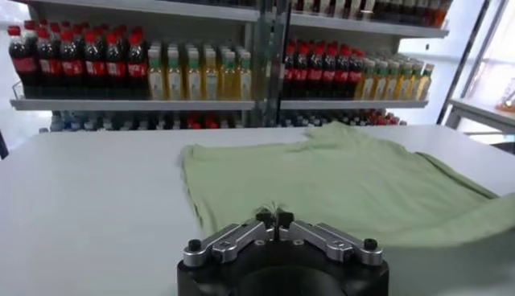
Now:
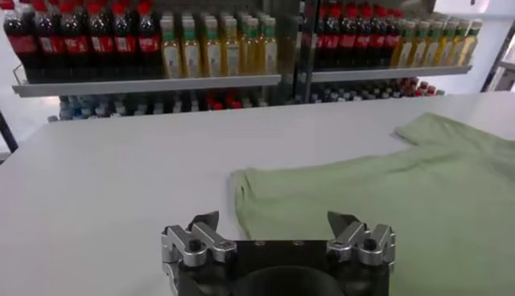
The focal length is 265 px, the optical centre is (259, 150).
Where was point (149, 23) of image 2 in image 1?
[138, 52]
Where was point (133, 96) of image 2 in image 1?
[121, 114]
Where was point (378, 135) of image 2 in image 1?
[313, 155]
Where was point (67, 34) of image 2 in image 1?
[64, 58]
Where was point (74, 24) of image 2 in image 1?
[71, 50]
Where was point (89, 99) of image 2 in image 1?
[80, 114]
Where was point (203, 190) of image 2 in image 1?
[157, 190]
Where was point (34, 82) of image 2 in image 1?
[30, 97]
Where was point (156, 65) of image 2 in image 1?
[142, 88]
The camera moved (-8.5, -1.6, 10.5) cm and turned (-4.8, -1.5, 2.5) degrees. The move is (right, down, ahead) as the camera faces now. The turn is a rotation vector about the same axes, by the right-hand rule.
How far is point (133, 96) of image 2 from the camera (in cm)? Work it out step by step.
Match in image 1: (121, 114)
Lens distortion: small
Corrected for the turn = (121, 114) rotated by (4.8, 1.5, -2.5) degrees = (126, 98)
Shift in x = 126 - 133 = -7 px, too small to triangulate
Depth ≈ 109.1 cm
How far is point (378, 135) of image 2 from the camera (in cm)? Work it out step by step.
Match in image 1: (313, 155)
Lens distortion: small
Corrected for the turn = (313, 155) rotated by (4.8, 1.5, -2.5) degrees = (320, 130)
Shift in x = 320 - 378 = -58 px
Pixels from centre = 320 - 259 = 61 px
Depth = (focal length × move right - pixels from centre × move ahead) / shift = (265 × (-8.5) - 61 × 10.5) / (-58) = (-2252.5 - 640.5) / (-58) = -2893 / (-58) = 49.9 cm
